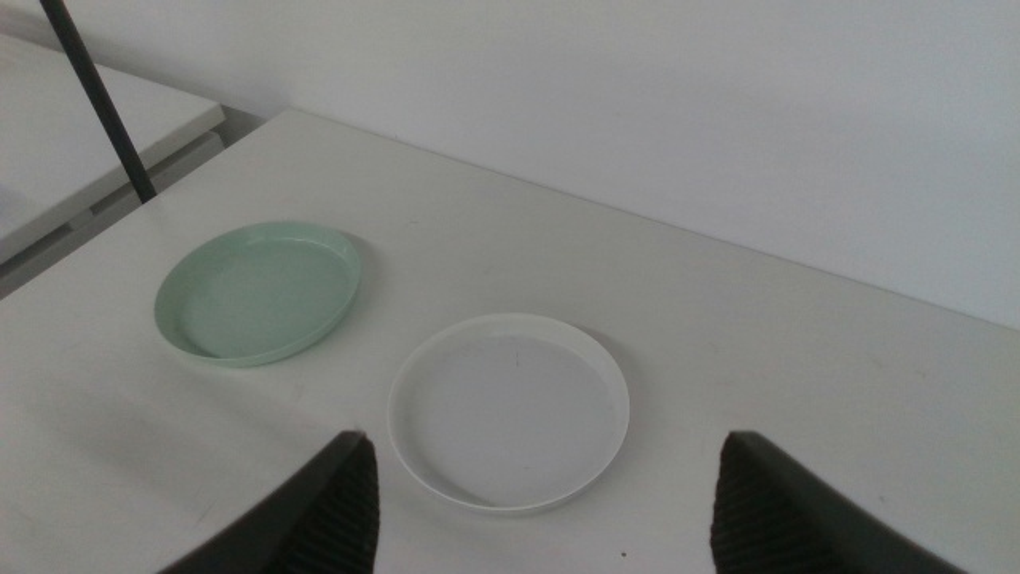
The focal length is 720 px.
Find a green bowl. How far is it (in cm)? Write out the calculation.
Pixel: (258, 290)
Endpoints: (157, 328), (360, 261)
Size in pixels = √((360 − 157)² + (328 − 261)²) = 214 px
Real size ≈ 18.5 cm
Depth = focal length × real size / size in pixels = 720 × 18.5 / 214 = 62.2 cm
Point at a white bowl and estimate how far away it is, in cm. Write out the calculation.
Pixel: (510, 408)
Endpoints: (388, 413), (630, 413)
Size in pixels = 630 − 388 = 242 px
Real size ≈ 18.4 cm
Depth = focal length × real size / size in pixels = 720 × 18.4 / 242 = 54.7 cm
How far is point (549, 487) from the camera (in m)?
0.509
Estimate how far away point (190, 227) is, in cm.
77.1
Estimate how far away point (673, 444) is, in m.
0.533
